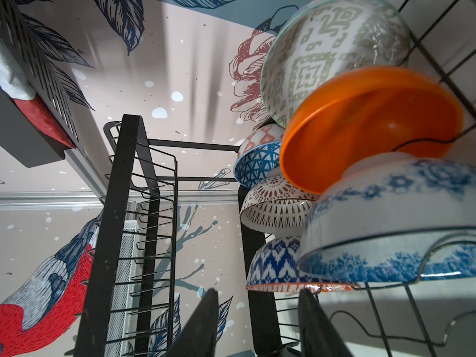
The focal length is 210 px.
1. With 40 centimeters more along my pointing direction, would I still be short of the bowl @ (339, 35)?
No.
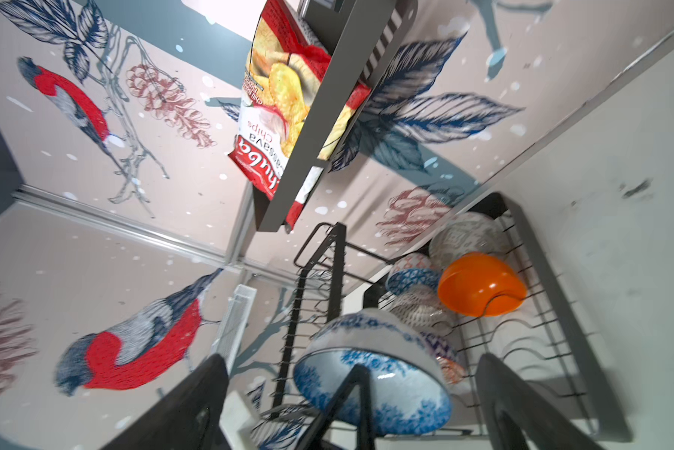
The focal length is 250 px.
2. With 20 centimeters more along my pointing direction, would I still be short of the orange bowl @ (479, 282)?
Yes.
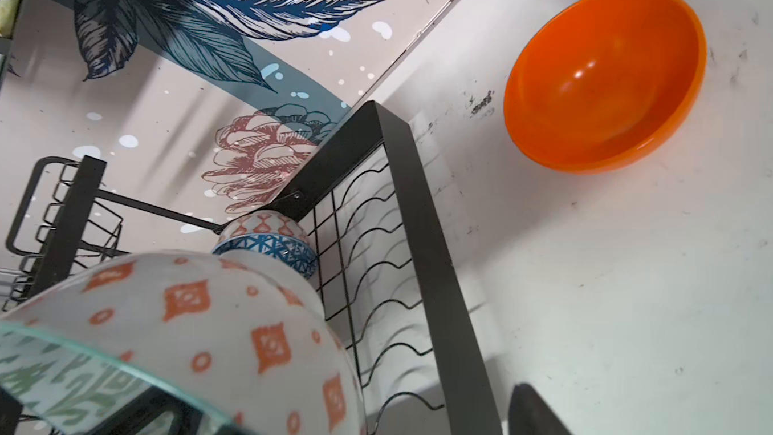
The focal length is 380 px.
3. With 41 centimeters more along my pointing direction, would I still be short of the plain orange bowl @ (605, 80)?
No.
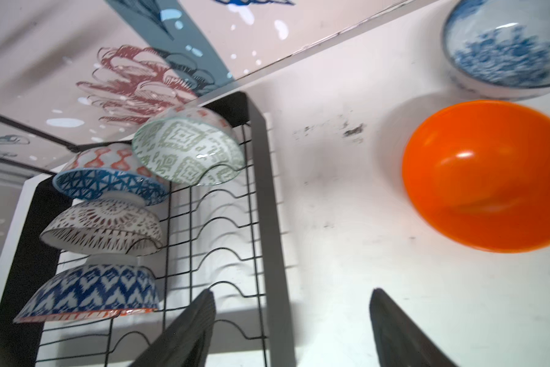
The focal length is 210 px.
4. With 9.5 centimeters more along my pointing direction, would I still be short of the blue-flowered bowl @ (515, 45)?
Yes.
